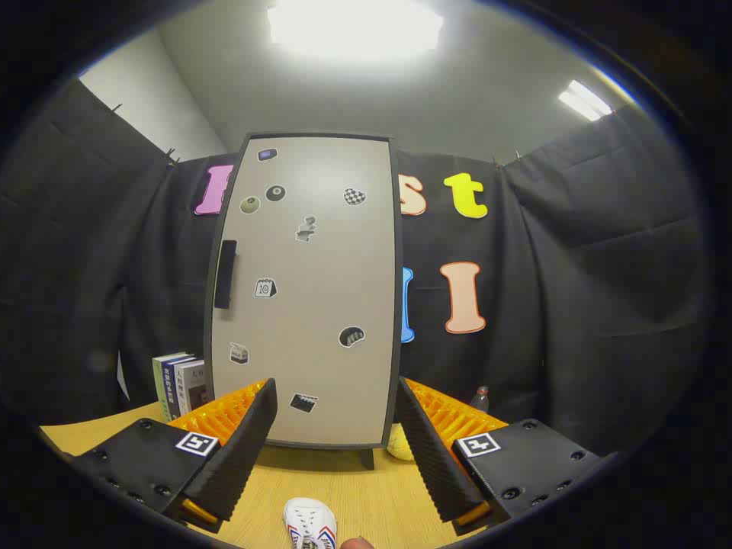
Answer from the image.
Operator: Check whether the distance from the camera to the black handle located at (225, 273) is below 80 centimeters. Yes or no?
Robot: yes
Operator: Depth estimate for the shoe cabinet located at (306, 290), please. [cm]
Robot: The depth is 43.0 centimeters.
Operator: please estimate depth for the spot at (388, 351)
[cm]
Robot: I'd say 42.7 centimeters.
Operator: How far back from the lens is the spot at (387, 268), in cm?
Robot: The depth is 45.4 centimeters.
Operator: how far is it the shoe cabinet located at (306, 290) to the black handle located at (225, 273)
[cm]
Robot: My estimate is 15.4 centimeters.
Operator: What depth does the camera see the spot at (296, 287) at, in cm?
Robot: Somewhere near 42.8 centimeters.
